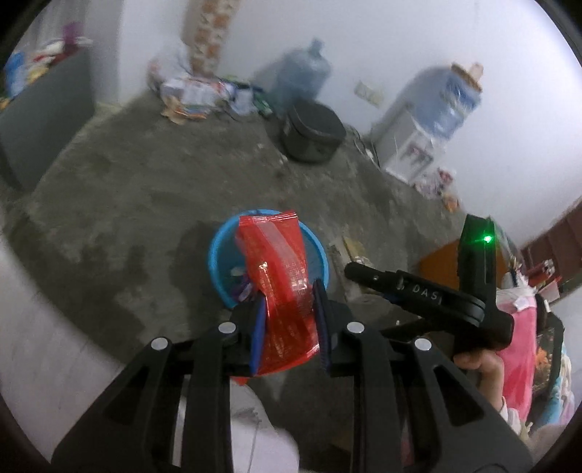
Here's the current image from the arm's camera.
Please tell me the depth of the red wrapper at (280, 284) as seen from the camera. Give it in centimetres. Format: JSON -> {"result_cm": 11.6}
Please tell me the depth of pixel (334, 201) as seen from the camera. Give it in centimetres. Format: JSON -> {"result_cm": 93.1}
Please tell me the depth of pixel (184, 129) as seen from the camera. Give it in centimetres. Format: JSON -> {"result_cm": 83.5}
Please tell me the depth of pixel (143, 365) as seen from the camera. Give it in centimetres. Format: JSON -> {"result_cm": 4.9}
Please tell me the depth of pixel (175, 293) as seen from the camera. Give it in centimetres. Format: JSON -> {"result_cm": 54.4}
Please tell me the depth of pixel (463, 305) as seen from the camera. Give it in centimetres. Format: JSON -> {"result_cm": 12.5}
